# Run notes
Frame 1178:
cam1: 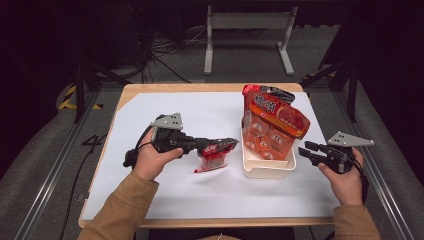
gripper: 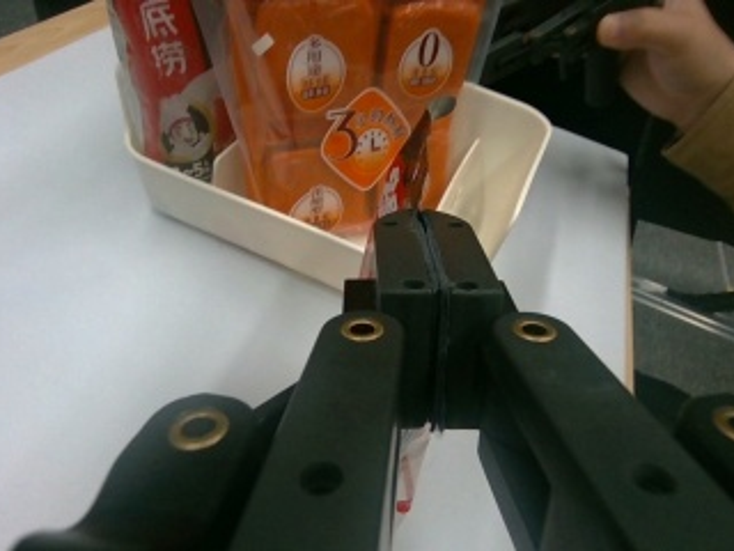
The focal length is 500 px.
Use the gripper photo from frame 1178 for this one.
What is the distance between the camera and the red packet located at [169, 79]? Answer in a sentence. The red packet located at [169, 79] has a depth from the camera of 0.269 m.
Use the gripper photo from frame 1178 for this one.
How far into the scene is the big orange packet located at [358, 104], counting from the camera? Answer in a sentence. The big orange packet located at [358, 104] is at a depth of 0.271 m.
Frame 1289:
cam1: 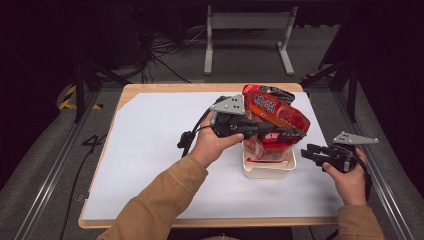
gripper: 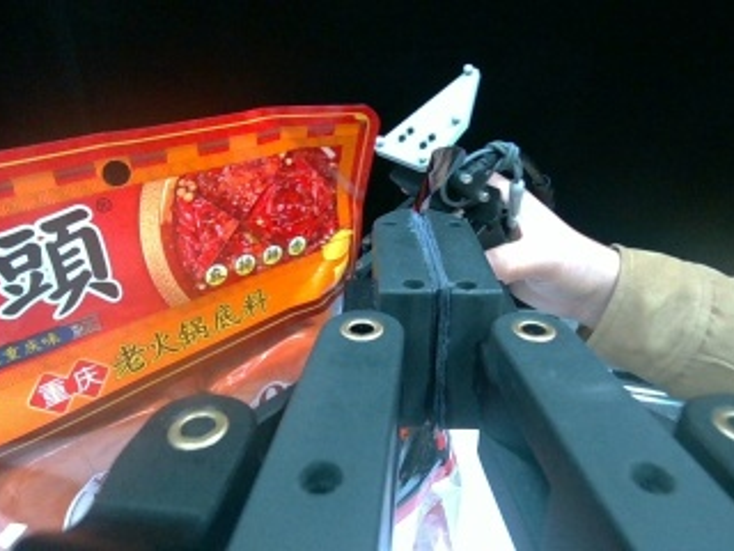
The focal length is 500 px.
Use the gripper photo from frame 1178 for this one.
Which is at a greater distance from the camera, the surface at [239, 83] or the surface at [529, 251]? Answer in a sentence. Out of the surface at [239, 83] and the surface at [529, 251], the one further from the camera is the surface at [529, 251].
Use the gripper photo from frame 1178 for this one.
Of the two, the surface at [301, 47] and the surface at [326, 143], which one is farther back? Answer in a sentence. Given the surface at [301, 47] and the surface at [326, 143], the farther one from the lens is the surface at [326, 143].
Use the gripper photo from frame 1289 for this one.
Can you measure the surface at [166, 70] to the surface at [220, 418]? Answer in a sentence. The Euclidean distance from the surface at [166, 70] to the surface at [220, 418] measures 1.110 m.
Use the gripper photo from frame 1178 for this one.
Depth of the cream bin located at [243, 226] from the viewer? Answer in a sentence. The distance between the camera and the cream bin located at [243, 226] comes out to 0.290 m.
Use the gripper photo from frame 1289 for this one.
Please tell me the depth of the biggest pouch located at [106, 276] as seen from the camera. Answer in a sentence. The camera is separated from the biggest pouch located at [106, 276] by 0.159 m.
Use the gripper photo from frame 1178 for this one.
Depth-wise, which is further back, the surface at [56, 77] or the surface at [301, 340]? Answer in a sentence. Of the surface at [56, 77] and the surface at [301, 340], the one farther from the camera is the surface at [56, 77].
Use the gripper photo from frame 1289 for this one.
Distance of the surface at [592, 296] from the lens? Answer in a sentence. Measured from the camera, the surface at [592, 296] is 0.329 m away.
